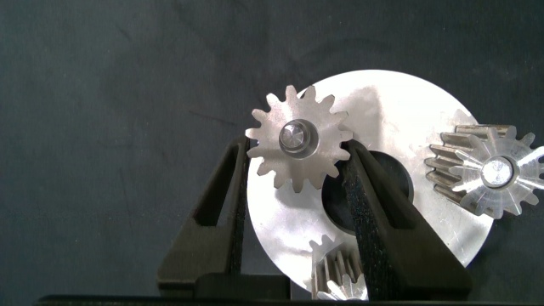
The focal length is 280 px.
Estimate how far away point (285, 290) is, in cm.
6.1
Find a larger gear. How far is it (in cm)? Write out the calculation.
Location: (299, 136)
Edge pixels: (299, 98), (299, 191)
Span in the image = 191 - 98 = 93 px
Actual span ≈ 3.6 cm
Depth = focal length · actual span / span in the image = 280 · 3.6 / 93 = 10.8 cm
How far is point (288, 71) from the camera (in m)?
0.16
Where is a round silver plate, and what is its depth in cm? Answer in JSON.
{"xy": [401, 110], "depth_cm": 15.1}
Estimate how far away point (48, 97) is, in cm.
18.2
